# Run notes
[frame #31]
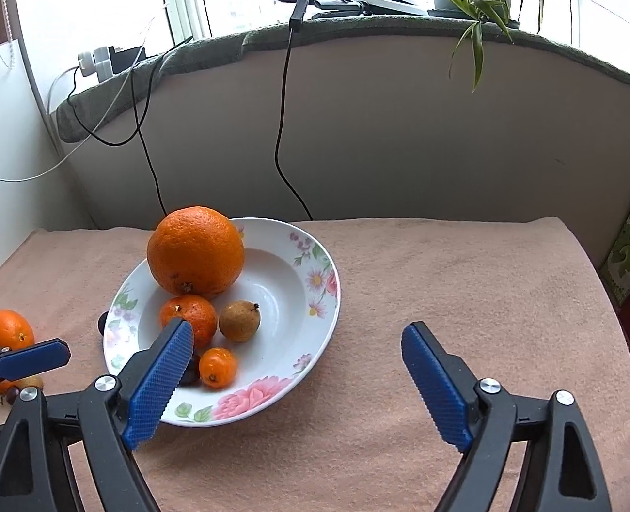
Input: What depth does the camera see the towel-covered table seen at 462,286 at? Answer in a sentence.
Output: Along the camera's viewing axis, the towel-covered table seen at 462,286 is 21.3 centimetres out.
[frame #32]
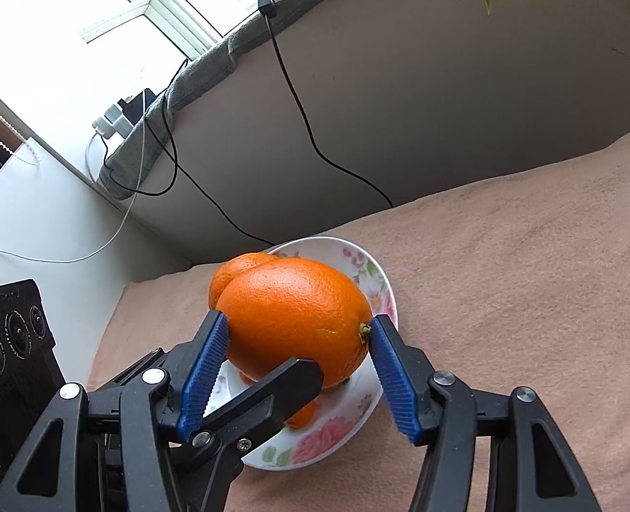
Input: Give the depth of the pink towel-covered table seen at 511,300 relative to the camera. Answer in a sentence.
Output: The distance between the lens and the pink towel-covered table seen at 511,300 is 15.4 centimetres.
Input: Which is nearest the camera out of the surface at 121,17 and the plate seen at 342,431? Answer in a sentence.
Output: Between the surface at 121,17 and the plate seen at 342,431, the one that comes first in depth is the plate seen at 342,431.
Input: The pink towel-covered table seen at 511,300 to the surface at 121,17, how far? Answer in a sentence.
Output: The real-world distance between the pink towel-covered table seen at 511,300 and the surface at 121,17 is approximately 119.2 centimetres.
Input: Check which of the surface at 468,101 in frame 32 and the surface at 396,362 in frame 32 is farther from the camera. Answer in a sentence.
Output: Given the surface at 468,101 in frame 32 and the surface at 396,362 in frame 32, the farther one from the lens is the surface at 468,101 in frame 32.
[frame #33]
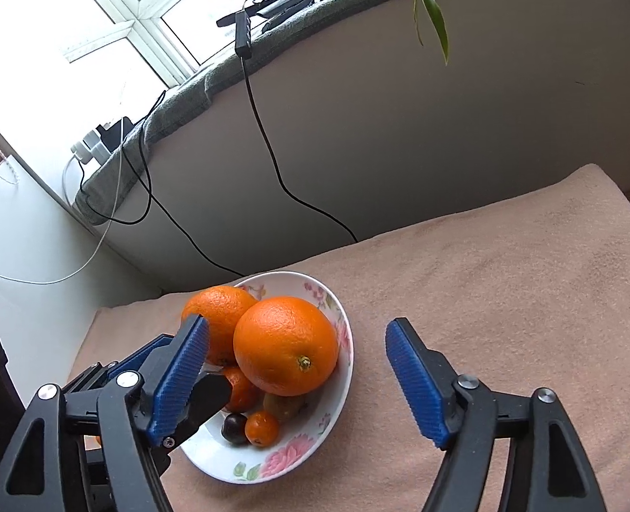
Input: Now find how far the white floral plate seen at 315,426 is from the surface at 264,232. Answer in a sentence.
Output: A string stretched from the surface at 264,232 to the white floral plate seen at 315,426 would measure 34.2 centimetres.
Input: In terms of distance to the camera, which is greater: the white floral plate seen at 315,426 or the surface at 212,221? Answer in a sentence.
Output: Comparing how far the white floral plate seen at 315,426 and the surface at 212,221 are from the camera, the farther is the surface at 212,221.
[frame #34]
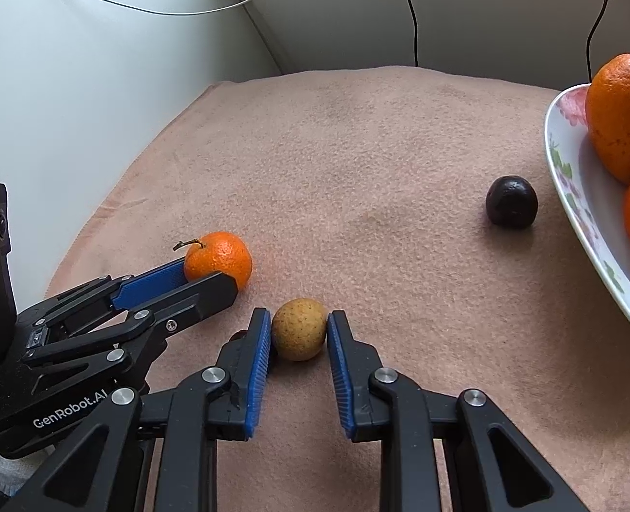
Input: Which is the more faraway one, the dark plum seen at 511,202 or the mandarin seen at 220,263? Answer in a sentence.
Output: In terms of distance to the camera, between the dark plum seen at 511,202 and the mandarin seen at 220,263 the larger belongs to the mandarin.
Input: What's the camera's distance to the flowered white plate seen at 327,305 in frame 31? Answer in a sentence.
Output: The flowered white plate seen at 327,305 in frame 31 is at a depth of 18.5 centimetres.
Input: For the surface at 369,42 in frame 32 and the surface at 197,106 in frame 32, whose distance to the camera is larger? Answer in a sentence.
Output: As for the surface at 369,42 in frame 32 and the surface at 197,106 in frame 32, the farther away is the surface at 197,106 in frame 32.
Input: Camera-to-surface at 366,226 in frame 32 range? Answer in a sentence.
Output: The surface at 366,226 in frame 32 lies at roughly 26.0 centimetres from the camera.
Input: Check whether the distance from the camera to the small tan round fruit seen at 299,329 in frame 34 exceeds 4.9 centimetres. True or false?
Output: True
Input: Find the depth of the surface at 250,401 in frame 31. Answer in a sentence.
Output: The image puts the surface at 250,401 in frame 31 at a depth of 14.4 centimetres.
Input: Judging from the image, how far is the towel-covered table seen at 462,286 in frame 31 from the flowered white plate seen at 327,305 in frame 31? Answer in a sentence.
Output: In the real scene, the towel-covered table seen at 462,286 in frame 31 and the flowered white plate seen at 327,305 in frame 31 are separated by 11.2 centimetres, point to point.
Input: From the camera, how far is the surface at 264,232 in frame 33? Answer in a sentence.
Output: The camera is separated from the surface at 264,232 in frame 33 by 46.4 centimetres.
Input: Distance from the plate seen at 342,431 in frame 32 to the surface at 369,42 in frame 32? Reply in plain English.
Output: Straight-line distance, the surface at 369,42 in frame 32 to the plate seen at 342,431 in frame 32: 33.2 centimetres.
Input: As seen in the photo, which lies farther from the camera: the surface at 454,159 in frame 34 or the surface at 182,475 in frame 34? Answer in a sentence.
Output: Seen from the camera, of the surface at 454,159 in frame 34 and the surface at 182,475 in frame 34 the further one is the surface at 454,159 in frame 34.
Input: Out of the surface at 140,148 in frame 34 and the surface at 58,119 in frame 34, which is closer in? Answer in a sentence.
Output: Out of the surface at 140,148 in frame 34 and the surface at 58,119 in frame 34, closest to the camera is the surface at 58,119 in frame 34.
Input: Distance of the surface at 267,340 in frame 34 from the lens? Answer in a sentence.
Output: The distance from the camera to the surface at 267,340 in frame 34 is 10.5 centimetres.
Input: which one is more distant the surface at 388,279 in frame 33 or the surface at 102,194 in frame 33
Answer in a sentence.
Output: Between the surface at 388,279 in frame 33 and the surface at 102,194 in frame 33, the object deeper in the scene is the surface at 102,194 in frame 33.
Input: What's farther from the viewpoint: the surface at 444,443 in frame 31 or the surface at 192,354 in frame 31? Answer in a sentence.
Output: Between the surface at 192,354 in frame 31 and the surface at 444,443 in frame 31, the one that lies farther from the camera is the surface at 192,354 in frame 31.
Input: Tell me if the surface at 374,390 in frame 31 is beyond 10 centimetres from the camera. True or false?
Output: True
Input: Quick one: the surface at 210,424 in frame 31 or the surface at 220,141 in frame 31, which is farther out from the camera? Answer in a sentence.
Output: For the surface at 220,141 in frame 31 versus the surface at 210,424 in frame 31, the deeper object is the surface at 220,141 in frame 31.
